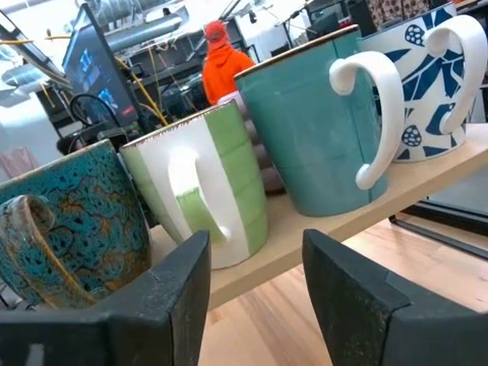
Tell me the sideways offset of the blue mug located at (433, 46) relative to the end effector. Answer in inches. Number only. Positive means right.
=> 5.4
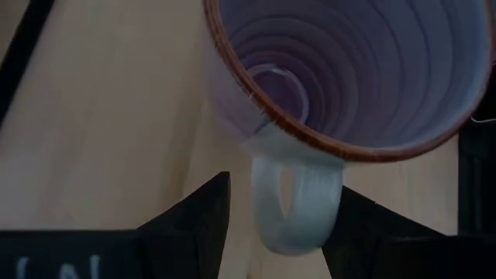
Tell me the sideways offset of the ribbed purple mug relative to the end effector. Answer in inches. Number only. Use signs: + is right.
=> 1.3
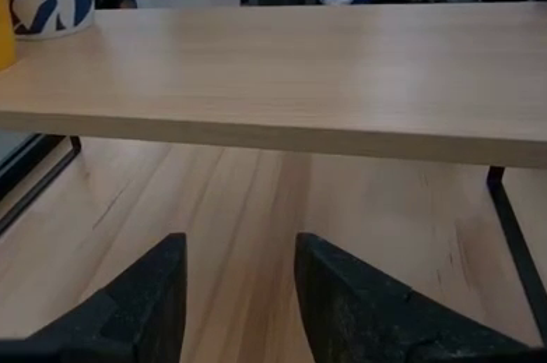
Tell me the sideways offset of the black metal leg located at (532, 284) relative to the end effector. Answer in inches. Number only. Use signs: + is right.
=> 7.6
